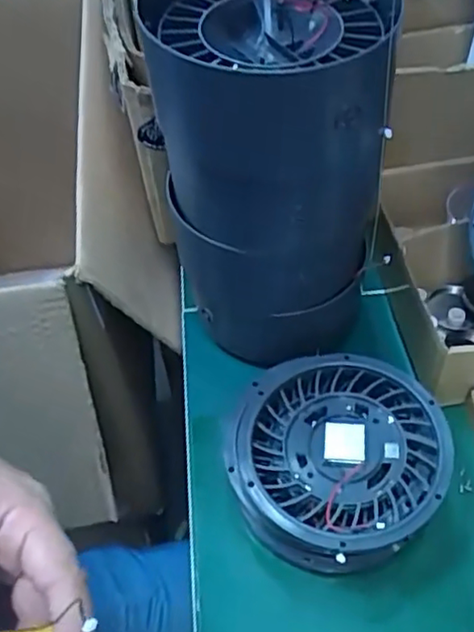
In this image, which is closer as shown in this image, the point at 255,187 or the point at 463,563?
the point at 255,187

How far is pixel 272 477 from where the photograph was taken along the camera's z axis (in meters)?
0.401

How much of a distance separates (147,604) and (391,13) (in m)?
0.483

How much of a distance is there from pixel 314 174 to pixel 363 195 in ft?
0.209

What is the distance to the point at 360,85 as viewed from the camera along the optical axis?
0.311 meters

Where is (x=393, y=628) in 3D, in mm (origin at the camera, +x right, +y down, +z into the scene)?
(97, 194, 378)

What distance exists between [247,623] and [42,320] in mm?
257

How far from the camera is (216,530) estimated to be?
0.432 m

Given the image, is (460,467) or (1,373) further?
(1,373)

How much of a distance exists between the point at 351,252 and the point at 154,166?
0.189 meters

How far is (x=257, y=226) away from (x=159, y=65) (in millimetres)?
102

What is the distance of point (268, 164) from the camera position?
13.39 inches

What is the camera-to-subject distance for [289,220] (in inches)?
14.62

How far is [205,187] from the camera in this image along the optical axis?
38.4cm

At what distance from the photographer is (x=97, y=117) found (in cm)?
62.1

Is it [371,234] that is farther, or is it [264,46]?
[371,234]

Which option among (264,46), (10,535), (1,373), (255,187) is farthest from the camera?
(1,373)

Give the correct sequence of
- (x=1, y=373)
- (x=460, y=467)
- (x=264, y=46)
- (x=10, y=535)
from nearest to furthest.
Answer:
(x=10, y=535), (x=264, y=46), (x=460, y=467), (x=1, y=373)

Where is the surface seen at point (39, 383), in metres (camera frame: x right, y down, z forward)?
(-0.152, 0.053, 0.504)

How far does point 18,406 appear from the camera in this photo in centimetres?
51.5

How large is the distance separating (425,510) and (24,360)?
313 mm

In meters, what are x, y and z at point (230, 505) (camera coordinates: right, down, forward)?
(-0.004, 0.132, 0.438)

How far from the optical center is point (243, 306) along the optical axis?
18.16 inches
